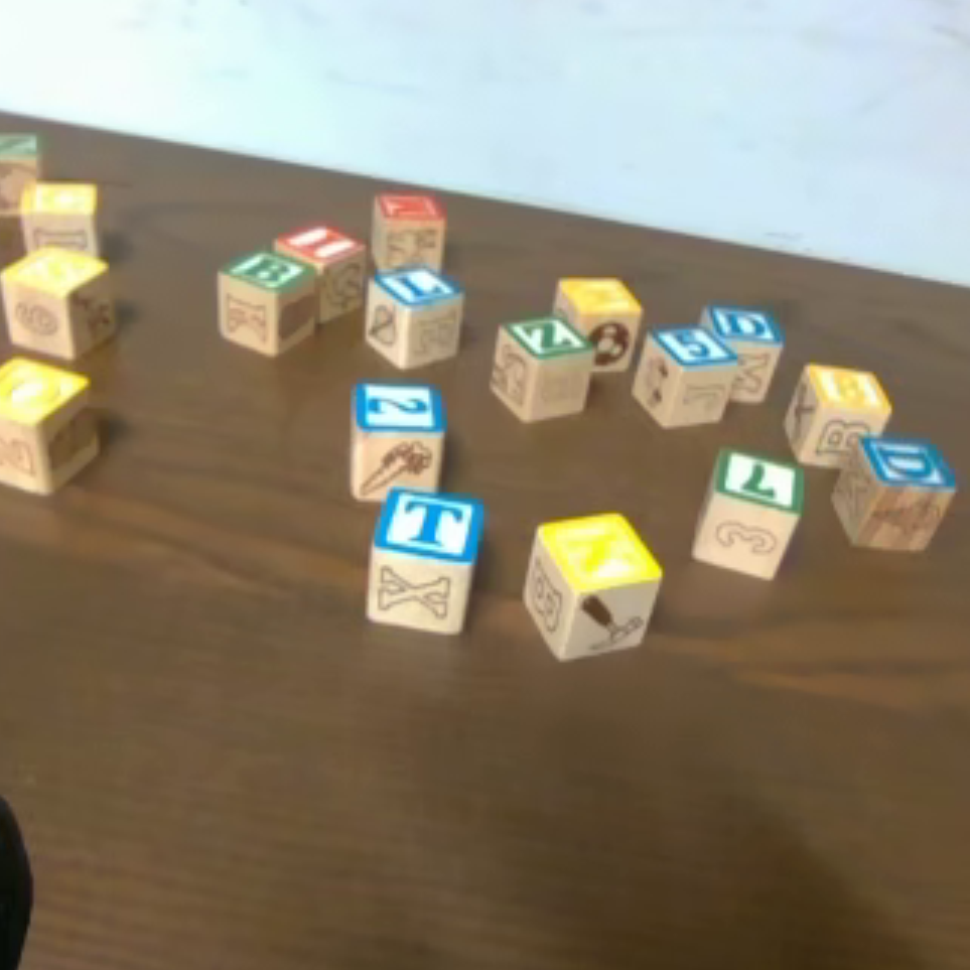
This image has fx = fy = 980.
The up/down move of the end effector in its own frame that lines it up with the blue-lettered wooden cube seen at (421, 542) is 0.05 m down.
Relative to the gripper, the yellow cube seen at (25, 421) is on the left.
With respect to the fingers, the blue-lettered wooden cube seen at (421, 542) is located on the left.
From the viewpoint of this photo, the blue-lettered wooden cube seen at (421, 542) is 0.28 m away.
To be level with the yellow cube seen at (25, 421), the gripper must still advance 0.22 m.
